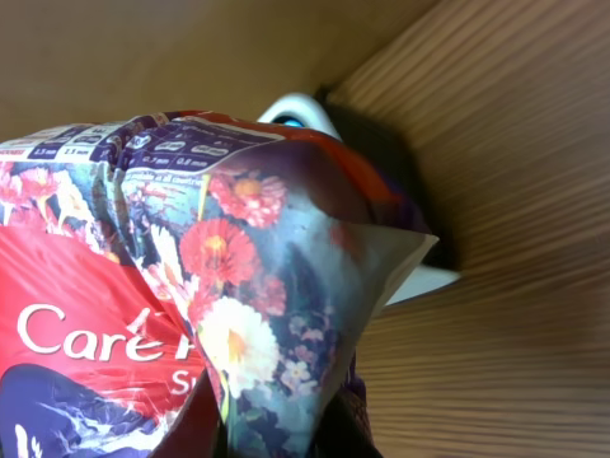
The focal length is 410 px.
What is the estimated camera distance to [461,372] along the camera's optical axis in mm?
238

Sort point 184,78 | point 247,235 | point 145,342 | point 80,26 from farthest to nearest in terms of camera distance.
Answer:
point 184,78, point 80,26, point 145,342, point 247,235

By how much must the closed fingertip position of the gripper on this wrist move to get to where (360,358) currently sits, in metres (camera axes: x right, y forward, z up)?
(0.047, 0.197, -0.055)

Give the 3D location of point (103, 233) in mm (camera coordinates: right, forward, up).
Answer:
(-45, 88, -1)

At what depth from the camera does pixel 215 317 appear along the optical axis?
0.219 ft

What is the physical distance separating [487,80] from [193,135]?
0.644 ft

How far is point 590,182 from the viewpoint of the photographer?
0.20m

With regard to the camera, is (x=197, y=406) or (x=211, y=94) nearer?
(x=197, y=406)

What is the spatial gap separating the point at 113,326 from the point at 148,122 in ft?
0.16

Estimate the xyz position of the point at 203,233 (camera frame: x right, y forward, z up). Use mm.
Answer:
(-17, 68, -1)

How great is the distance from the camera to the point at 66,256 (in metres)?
0.09

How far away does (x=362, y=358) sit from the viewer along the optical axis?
0.29 metres

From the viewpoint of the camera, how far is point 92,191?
0.09 meters

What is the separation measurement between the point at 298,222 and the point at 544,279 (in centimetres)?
18.7

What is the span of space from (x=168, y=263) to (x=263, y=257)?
0.02 m

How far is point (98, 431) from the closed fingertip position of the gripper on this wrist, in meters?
0.04

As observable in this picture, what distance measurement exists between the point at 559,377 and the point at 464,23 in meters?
0.19

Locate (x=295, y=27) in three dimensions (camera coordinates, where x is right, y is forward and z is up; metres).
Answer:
(-0.006, 0.245, 0.120)

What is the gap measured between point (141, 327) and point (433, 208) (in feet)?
0.64

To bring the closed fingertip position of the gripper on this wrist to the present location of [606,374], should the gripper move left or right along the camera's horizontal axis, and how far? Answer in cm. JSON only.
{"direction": "right", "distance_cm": 13.9}

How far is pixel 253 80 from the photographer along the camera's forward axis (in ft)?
0.93

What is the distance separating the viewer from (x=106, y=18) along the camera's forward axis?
0.690ft

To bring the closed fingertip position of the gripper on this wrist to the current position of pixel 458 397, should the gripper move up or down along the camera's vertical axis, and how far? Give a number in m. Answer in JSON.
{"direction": "down", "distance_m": 0.060}

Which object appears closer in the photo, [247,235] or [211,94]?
[247,235]

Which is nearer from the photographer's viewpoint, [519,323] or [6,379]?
[6,379]

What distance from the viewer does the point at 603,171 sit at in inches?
7.54

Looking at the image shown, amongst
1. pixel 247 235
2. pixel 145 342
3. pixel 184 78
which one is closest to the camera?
pixel 247 235
